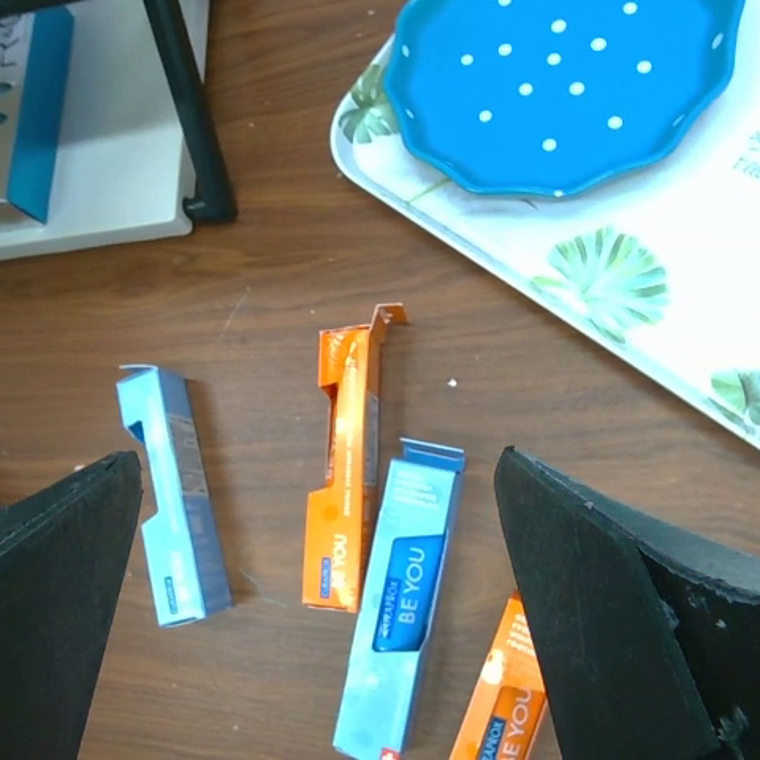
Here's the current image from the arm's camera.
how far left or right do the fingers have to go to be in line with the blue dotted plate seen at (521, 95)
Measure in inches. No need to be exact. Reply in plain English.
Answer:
The sideways correction needed to align the end effector with the blue dotted plate seen at (521, 95) is 5 in to the right.
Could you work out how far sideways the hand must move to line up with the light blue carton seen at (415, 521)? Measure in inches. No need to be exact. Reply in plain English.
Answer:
Measured sideways from the fingers, the position of the light blue carton seen at (415, 521) is 2 in to the right.
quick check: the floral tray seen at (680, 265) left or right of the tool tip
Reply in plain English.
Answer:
From the hand's current position, the floral tray seen at (680, 265) is to the right.
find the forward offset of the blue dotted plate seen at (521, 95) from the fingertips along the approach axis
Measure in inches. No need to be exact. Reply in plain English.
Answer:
The remaining forward travel before the fingers are even with the blue dotted plate seen at (521, 95) is 12 in.
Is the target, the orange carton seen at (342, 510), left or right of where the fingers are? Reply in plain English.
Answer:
Aligning the TCP with the orange carton seen at (342, 510) requires a shift to the right.
